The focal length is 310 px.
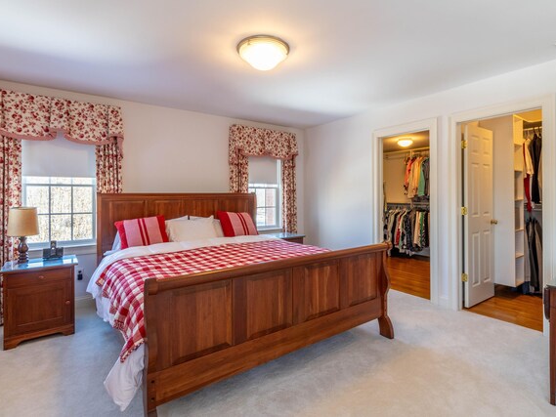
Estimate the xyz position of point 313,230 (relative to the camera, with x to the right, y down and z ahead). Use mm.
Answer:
(598, 379, 5259)

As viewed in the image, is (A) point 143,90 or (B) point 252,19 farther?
(A) point 143,90

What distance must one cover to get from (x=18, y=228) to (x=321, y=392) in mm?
2835

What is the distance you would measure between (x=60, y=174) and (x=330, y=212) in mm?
3518

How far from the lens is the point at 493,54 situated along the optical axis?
2.50 m

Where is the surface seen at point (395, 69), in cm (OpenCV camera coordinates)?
(108, -127, 283)

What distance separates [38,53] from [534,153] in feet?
17.0

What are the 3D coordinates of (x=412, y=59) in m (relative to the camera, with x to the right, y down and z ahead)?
(1.14, -1.26, 2.61)

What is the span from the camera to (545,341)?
2542mm

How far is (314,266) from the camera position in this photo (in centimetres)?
225

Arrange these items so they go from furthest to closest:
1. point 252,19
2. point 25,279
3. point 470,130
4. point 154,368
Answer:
point 470,130 > point 25,279 > point 252,19 > point 154,368

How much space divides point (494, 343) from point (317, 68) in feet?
9.23

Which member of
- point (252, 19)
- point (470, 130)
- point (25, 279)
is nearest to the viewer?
point (252, 19)

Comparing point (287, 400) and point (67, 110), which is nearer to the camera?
point (287, 400)

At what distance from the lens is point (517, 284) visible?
3.79m

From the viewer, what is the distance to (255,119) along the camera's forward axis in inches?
186

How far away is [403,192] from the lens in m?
6.45

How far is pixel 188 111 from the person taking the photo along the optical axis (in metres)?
4.26

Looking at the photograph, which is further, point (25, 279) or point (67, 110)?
point (67, 110)

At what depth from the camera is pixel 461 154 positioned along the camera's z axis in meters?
3.33

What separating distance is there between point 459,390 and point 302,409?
1.01 meters

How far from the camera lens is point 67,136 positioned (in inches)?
134

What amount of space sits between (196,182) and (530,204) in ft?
14.2
